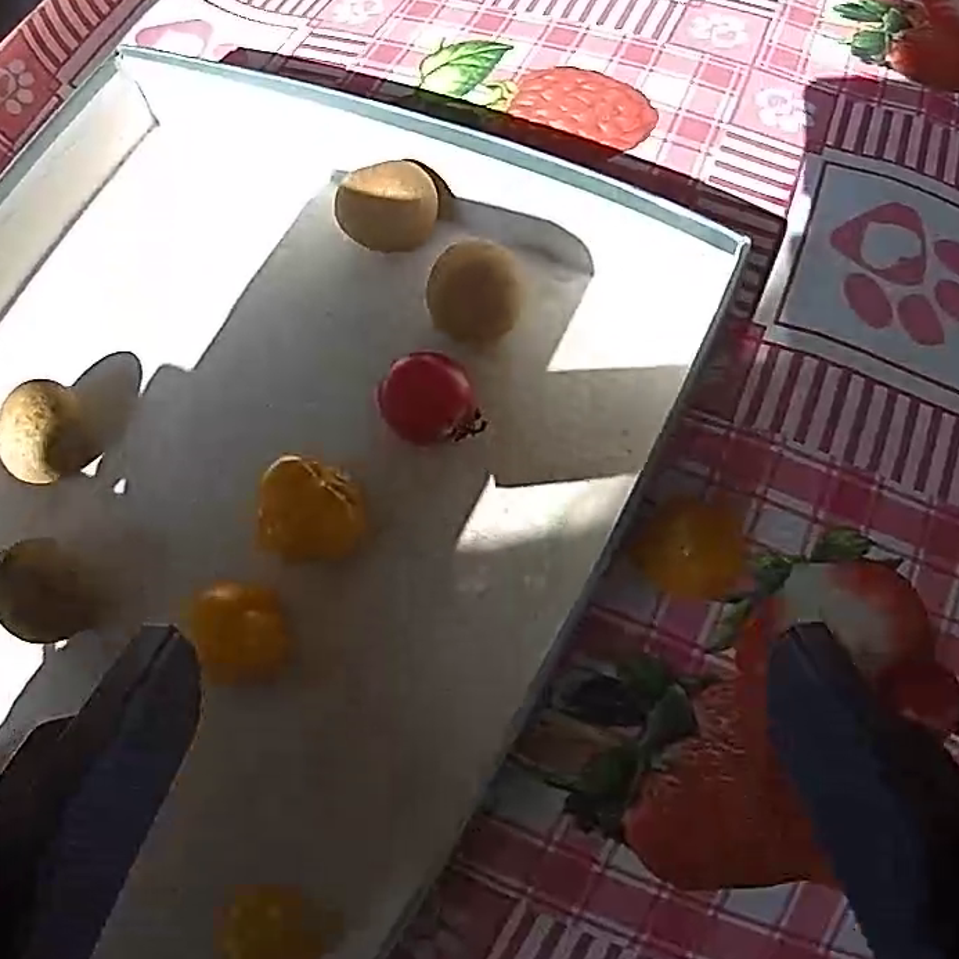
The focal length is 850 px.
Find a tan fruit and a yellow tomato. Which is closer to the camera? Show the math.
Tan fruit: at (389, 206), depth ~ 21.6 cm
Yellow tomato: at (235, 626), depth ~ 17.0 cm
Depths: 17.0 < 21.6
Closer: yellow tomato
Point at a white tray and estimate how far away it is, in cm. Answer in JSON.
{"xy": [158, 226], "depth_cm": 24.5}
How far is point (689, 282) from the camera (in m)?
0.198
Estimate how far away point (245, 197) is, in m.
0.244
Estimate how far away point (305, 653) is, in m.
0.183
